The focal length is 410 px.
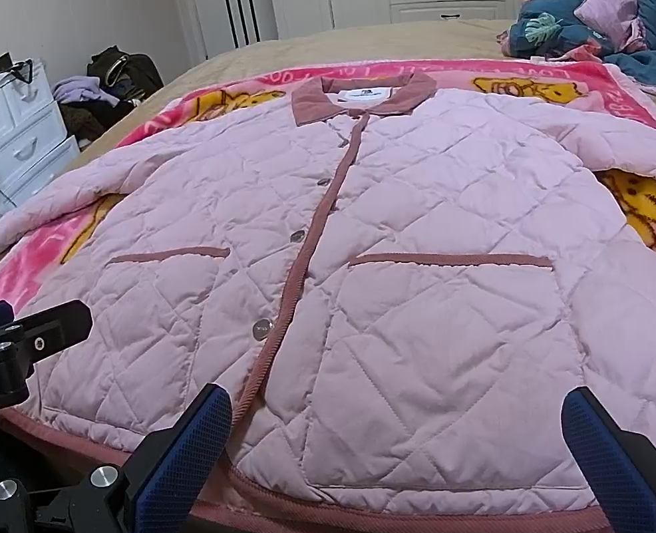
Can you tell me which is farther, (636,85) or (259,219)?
(636,85)

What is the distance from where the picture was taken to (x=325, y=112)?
576 millimetres

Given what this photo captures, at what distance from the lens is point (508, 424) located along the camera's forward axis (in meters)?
0.171

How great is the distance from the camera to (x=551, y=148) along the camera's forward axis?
1.230 ft

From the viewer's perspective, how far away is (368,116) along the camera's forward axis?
0.545 meters

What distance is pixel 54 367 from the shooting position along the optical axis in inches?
10.79

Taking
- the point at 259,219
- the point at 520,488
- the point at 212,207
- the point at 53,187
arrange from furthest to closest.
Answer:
the point at 53,187 → the point at 212,207 → the point at 259,219 → the point at 520,488

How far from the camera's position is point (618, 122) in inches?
15.09

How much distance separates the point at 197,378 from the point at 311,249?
0.436 feet

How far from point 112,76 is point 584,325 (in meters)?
2.557

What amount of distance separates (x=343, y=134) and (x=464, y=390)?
1.299 ft

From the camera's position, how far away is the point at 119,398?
9.57 inches

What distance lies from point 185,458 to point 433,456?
128 mm

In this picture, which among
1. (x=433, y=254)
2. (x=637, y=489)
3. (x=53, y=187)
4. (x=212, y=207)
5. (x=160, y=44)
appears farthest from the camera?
(x=160, y=44)

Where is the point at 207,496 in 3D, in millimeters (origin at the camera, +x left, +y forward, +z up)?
(77, 207, -133)

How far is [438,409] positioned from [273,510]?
10.6 cm

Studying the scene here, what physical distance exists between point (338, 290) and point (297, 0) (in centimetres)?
282.0

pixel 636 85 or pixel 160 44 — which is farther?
pixel 160 44

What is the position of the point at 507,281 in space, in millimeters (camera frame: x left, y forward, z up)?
(-113, 242, -9)

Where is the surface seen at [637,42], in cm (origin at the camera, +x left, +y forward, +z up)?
(-78.4, 72.5, 61.7)

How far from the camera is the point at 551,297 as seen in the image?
222 mm

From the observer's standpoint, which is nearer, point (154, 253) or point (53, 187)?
point (154, 253)

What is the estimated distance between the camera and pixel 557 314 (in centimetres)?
21.1
